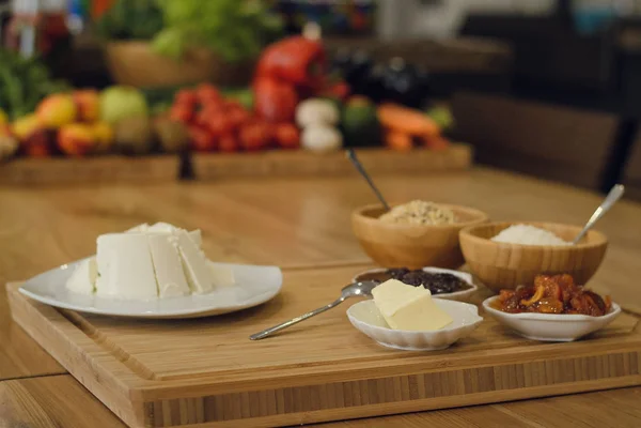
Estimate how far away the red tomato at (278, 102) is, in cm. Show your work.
Opposite edges: (275, 78), (275, 122)
Real span ≈ 11.4 cm
Span in pixels = 122 - 78 = 44 px
Focal length ≈ 1580 px
Depth = focal length * real span / span in pixels = 1580 * 11.4 / 44 = 409.4 cm
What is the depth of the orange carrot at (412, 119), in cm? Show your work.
Opposite edges: (376, 113), (440, 129)
Real span ≈ 17.7 cm
Span in pixels = sqrt((440 - 376)^2 + (129 - 113)^2) = 66 px
Depth = focal length * real span / span in pixels = 1580 * 17.7 / 66 = 423.7 cm
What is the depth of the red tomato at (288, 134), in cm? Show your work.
Opposite edges: (286, 123), (286, 148)
Real span ≈ 6.5 cm
Span in pixels = 148 - 123 = 25 px
Depth = focal length * real span / span in pixels = 1580 * 6.5 / 25 = 410.8 cm
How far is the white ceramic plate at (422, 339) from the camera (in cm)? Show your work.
Opposite edges: (349, 321), (482, 320)
Real span ≈ 13.3 cm
Span in pixels = sqrt((482 - 349)^2 + (321 - 320)^2) = 133 px
Depth = focal length * real span / span in pixels = 1580 * 13.3 / 133 = 158.0 cm
